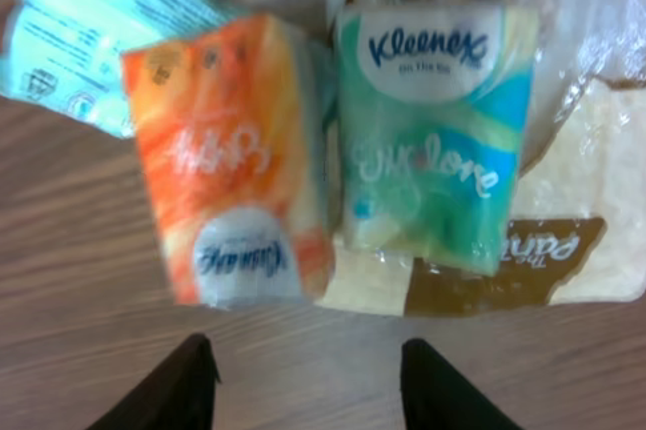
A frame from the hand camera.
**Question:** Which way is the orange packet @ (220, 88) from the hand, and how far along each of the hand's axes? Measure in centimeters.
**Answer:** Left by 2.5cm, up by 5.1cm, forward by 4.0cm

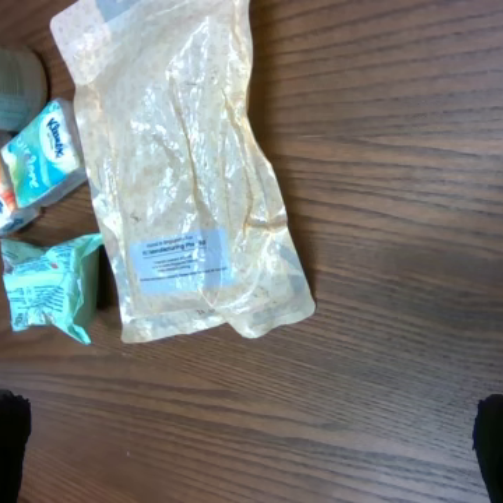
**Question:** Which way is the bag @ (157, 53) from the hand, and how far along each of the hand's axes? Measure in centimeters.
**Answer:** Left by 5.9cm, up by 6.6cm, forward by 20.4cm

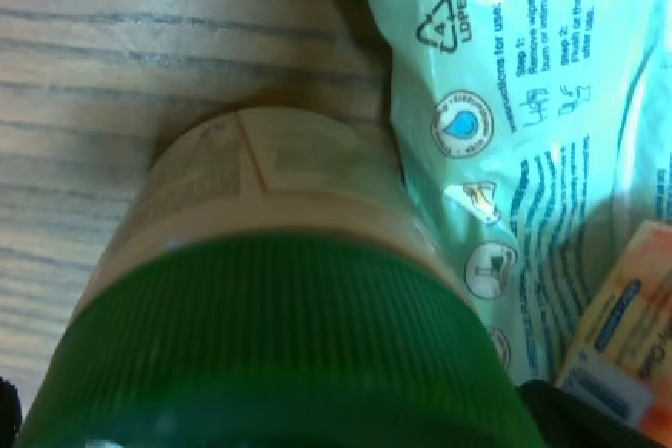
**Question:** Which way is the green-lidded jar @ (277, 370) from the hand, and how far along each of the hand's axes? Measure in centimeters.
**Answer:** Right by 0.1cm, up by 3.6cm, back by 3.2cm

